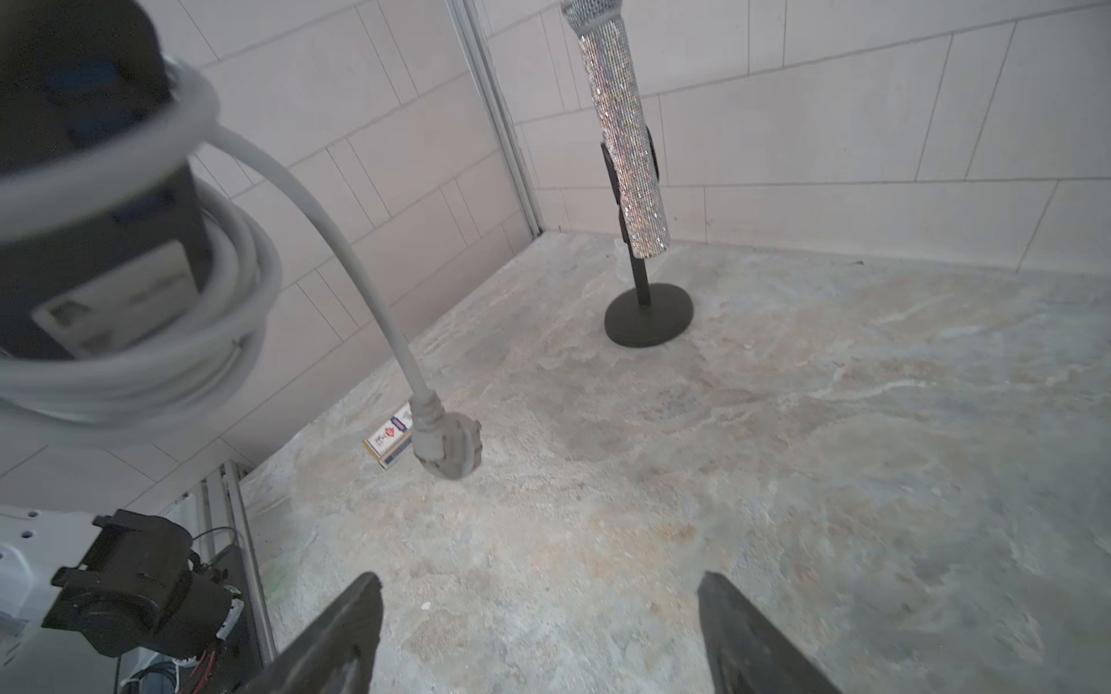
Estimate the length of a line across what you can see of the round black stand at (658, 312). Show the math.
Real size ≈ 11.3 cm
Opposite edges: (604, 327), (692, 304)
Size in pixels = √((692 - 604)² + (327 - 304)²) = 91 px
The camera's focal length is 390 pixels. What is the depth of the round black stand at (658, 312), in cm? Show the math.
Distance = focal length · real size / size in pixels = 390 · 11.3 / 91 = 48.4 cm
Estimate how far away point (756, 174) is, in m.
0.506
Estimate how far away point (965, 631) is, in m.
0.229
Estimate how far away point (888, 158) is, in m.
0.406
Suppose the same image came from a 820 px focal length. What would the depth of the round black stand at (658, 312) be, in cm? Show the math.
Distance = focal length · real size / size in pixels = 820 · 11.3 / 91 = 101.8 cm
